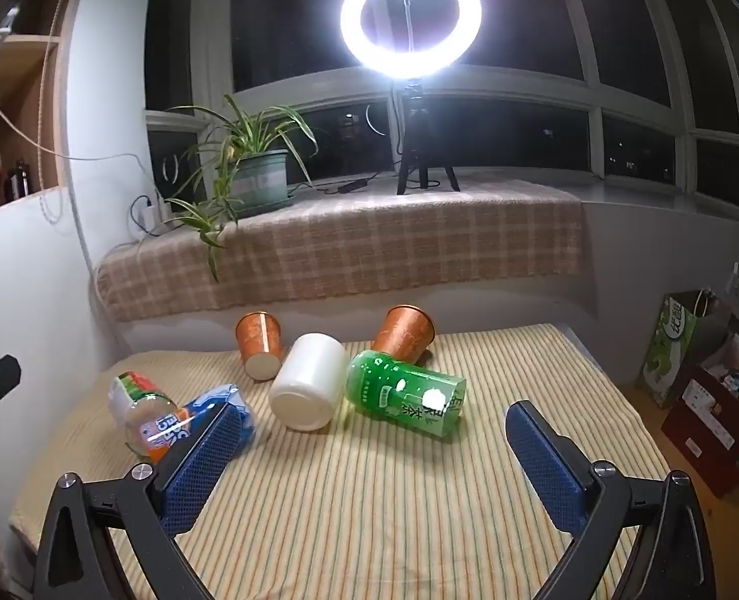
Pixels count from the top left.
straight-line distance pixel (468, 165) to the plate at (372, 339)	not in the image
striped cloth visible	yep
pixel (409, 194) depth beyond pixel (283, 418)	196 millimeters
excess range of pixel (484, 129) relative to pixel (454, 219)	608 millimeters
